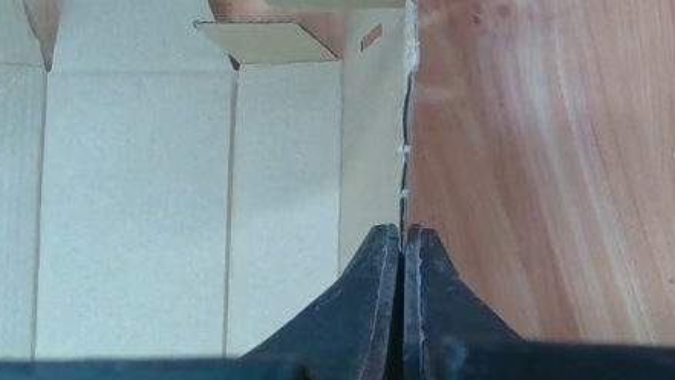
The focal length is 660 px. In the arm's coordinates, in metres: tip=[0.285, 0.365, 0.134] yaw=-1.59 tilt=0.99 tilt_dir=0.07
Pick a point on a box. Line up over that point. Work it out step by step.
Box: pixel (124, 203)
Going straight down, the gripper lands at: (424, 242)
Offset right in the picture: about -0.131 m
Offset up in the picture: about 0.016 m
Picture right, in the arm's axes = (cos(yaw), sin(yaw)) = (cos(-1.59), sin(-1.59)) = (-0.019, -1.000)
Picture up, in the arm's axes = (-sin(yaw), cos(yaw)) = (1.000, -0.019)
Move = offset right * picture right + offset up * picture up = -0.131 * (-0.019, -1.000) + 0.016 * (1.000, -0.019) = (0.018, 0.131) m
Target = tip + move = (0.285, 0.365) + (0.018, 0.131) = (0.303, 0.496) m
Length of the move = sqrt(0.018^2 + 0.131^2) = 0.132 m
Lined up already (within 0.02 m)? 0.132 >= 0.02, so no
